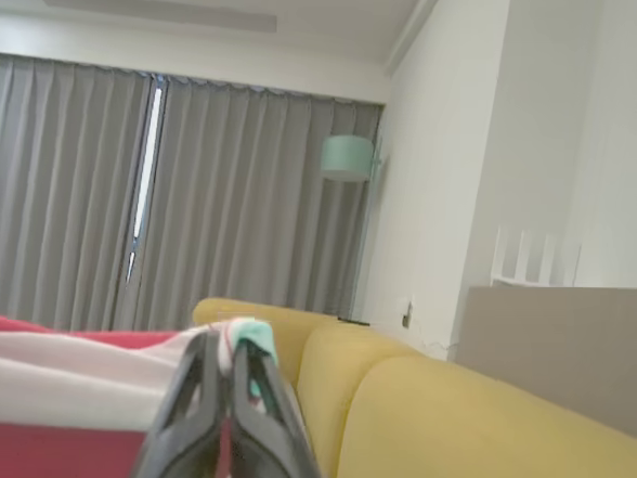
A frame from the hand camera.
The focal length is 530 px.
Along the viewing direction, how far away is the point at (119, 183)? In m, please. 3.501 meters
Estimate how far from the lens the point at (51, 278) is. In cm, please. 339.0 centimeters
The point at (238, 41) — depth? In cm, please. 360.9 centimeters
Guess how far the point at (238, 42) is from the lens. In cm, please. 361.0 centimeters
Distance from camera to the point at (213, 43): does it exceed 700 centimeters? Nope
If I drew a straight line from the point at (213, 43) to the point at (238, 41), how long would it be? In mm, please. 163 millimeters
